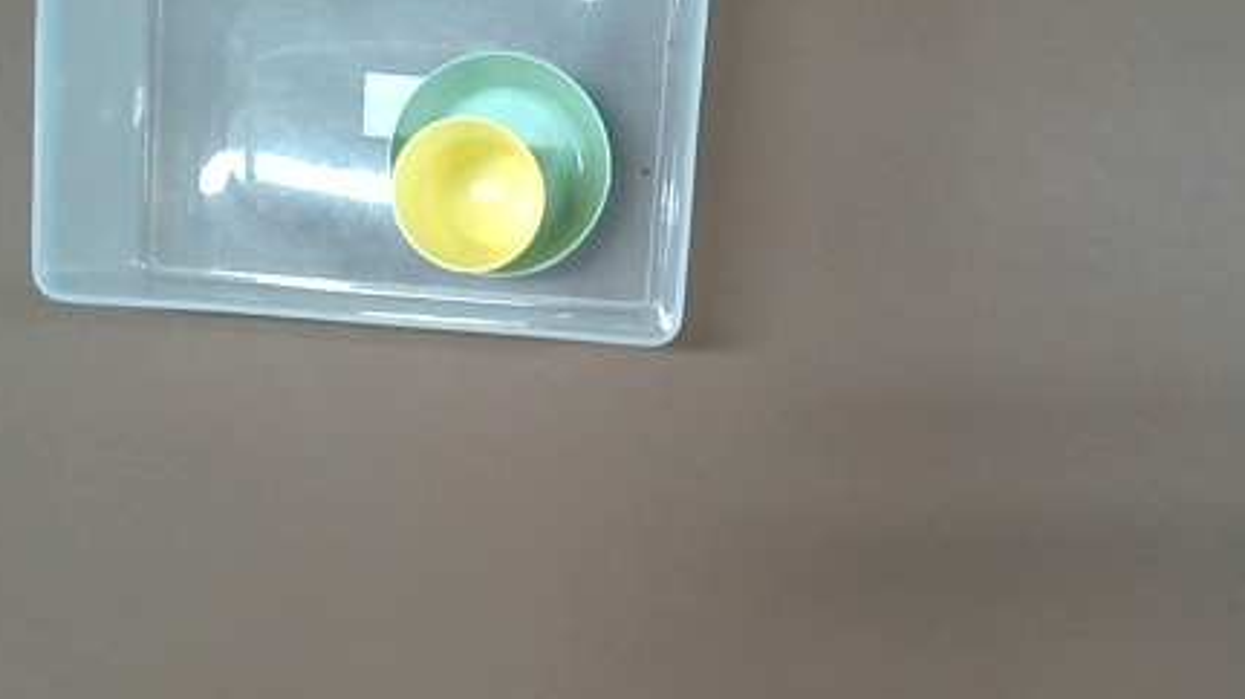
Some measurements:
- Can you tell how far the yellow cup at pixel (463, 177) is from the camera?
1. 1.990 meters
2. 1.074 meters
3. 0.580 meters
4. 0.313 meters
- 3
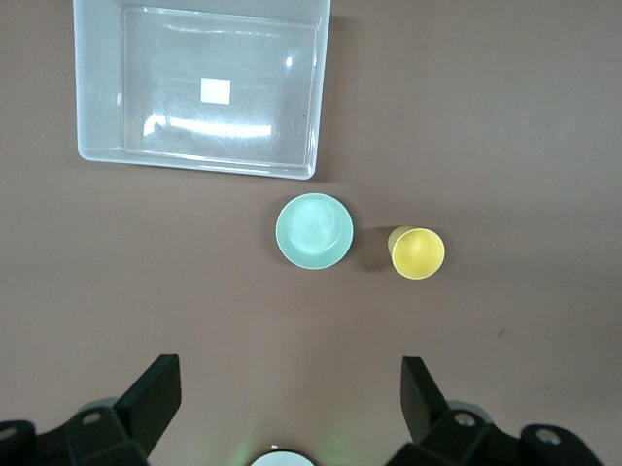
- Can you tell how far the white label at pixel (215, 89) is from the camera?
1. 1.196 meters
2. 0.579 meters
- 2
